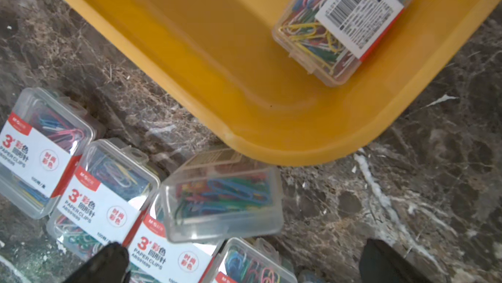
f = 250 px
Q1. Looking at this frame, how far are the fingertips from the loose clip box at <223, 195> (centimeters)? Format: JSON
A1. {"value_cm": 2.4}

